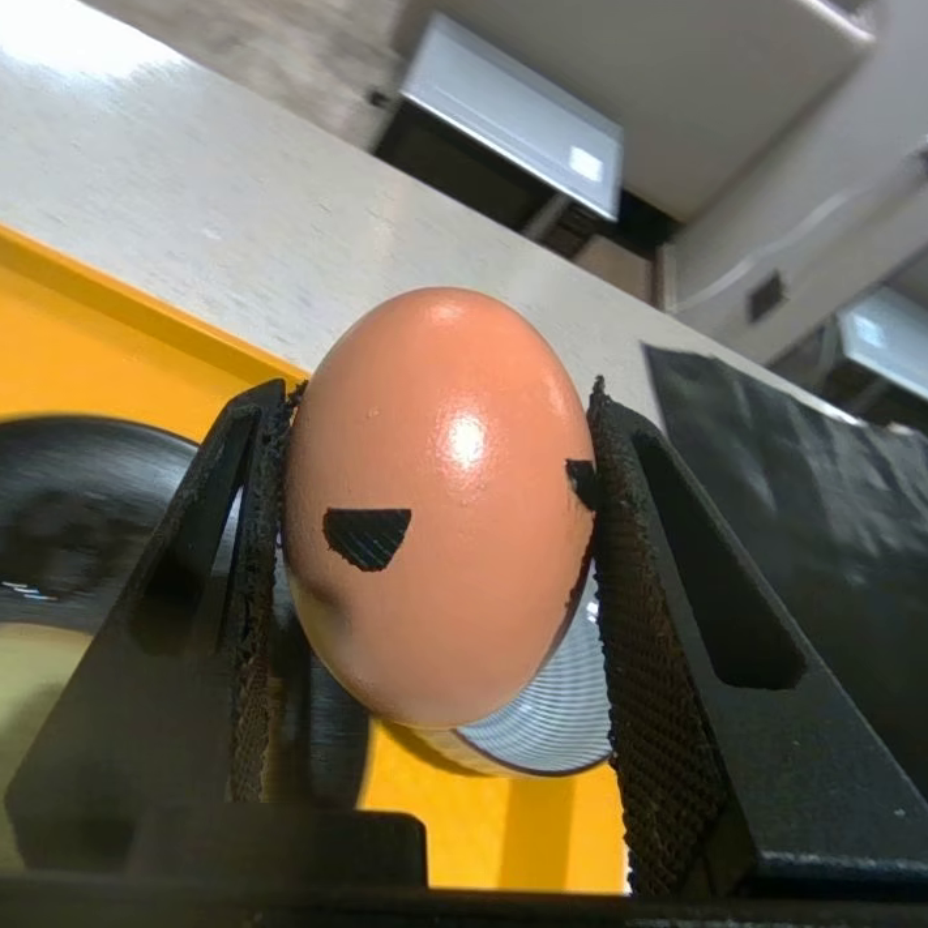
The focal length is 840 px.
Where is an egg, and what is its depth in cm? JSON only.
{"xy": [436, 466], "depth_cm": 9.4}
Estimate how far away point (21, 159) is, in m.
0.388
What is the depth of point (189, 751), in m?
0.070
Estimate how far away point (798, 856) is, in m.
0.063
